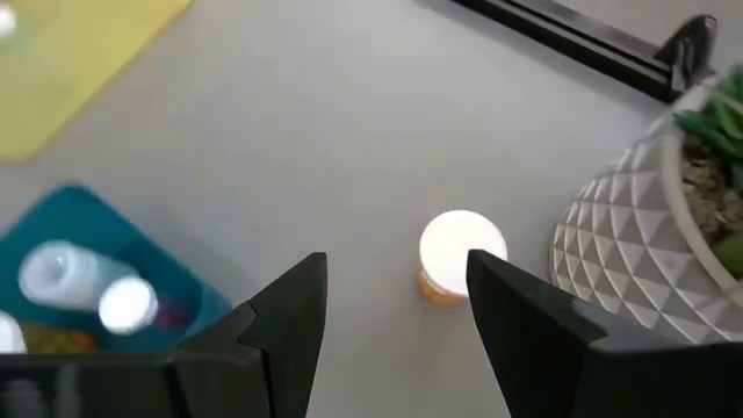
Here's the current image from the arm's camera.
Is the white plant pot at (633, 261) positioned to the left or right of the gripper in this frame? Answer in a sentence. The lateral correction needed for the white plant pot at (633, 261) is to the right.
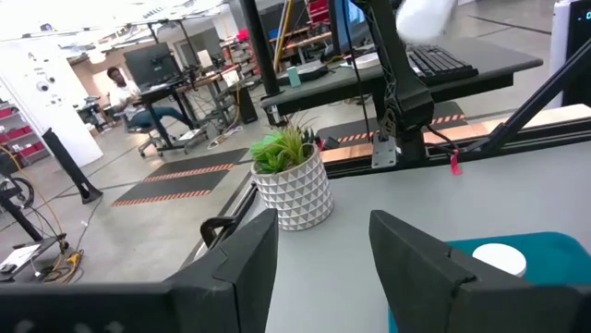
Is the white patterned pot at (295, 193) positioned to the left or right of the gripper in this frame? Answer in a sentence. The lateral correction needed for the white patterned pot at (295, 193) is to the left.
